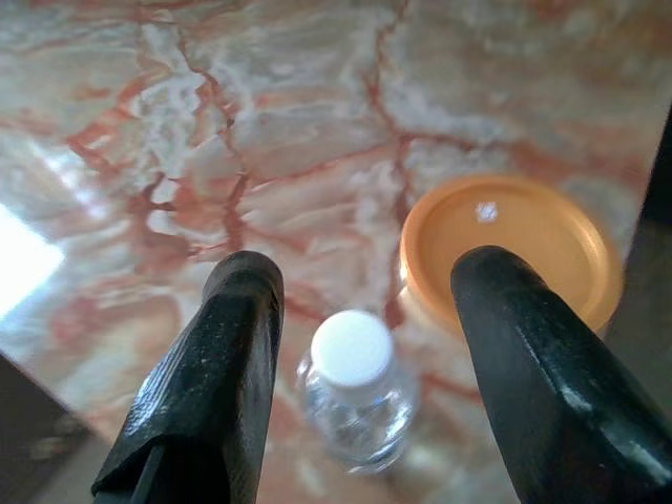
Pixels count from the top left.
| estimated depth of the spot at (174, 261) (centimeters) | 34.4 |
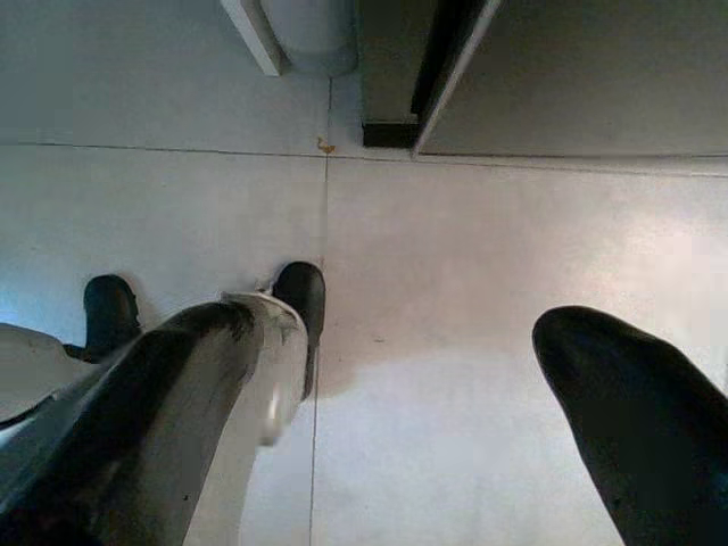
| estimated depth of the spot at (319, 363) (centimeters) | 65.3 |
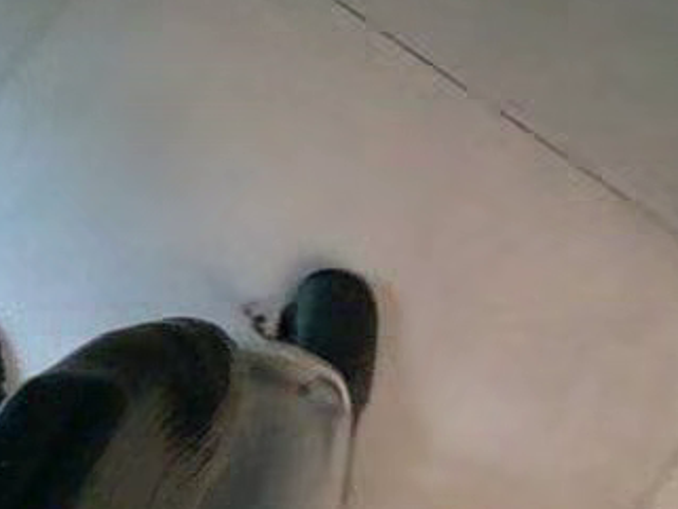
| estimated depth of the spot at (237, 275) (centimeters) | 65.8 |
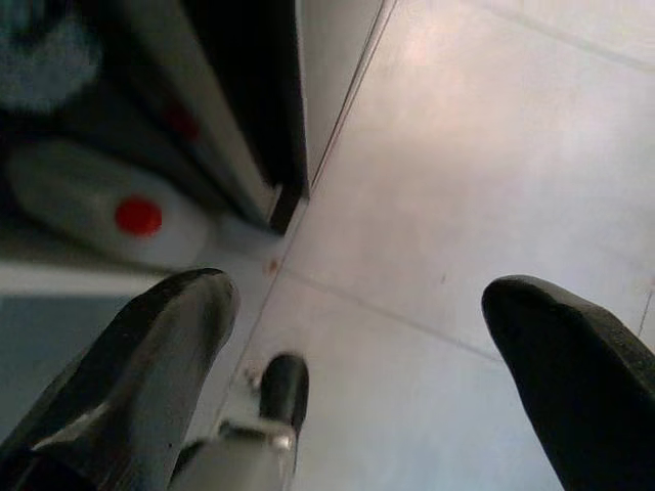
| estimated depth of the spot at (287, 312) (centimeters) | 65.5 |
